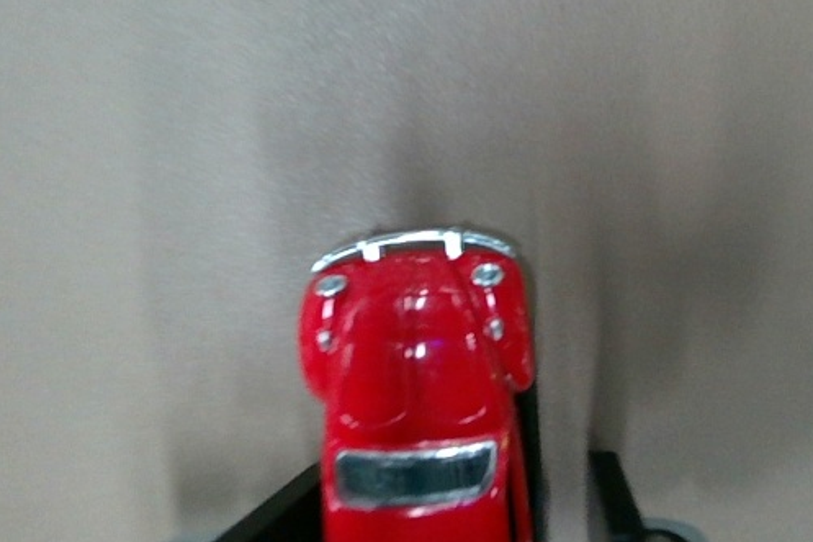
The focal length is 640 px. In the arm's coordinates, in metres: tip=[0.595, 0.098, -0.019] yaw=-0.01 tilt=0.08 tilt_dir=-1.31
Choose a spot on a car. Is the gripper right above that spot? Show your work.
Car: pixel (414, 321)
Where the gripper would land: (460, 479)
Error right in the image: about -0.007 m
Error up in the image: about 0.052 m
Image right, in the arm's axes = (cos(yaw), sin(yaw)) = (cos(-0.01), sin(-0.01)) = (1.000, -0.010)
Image up, in the arm's axes = (-sin(yaw), cos(yaw)) = (0.010, 1.000)
Move = error right * image right + error up * image up = -0.007 * (1.000, -0.010) + 0.052 * (0.010, 1.000) = (-0.006, 0.052) m
Target = tip + move = (0.595, 0.098) + (-0.006, 0.052) = (0.589, 0.150) m
Distance to move = sqrt((-0.006)^2 + 0.052^2) = 0.052 m
Lined up (within 0.02 m)? 0.052 >= 0.02, so no
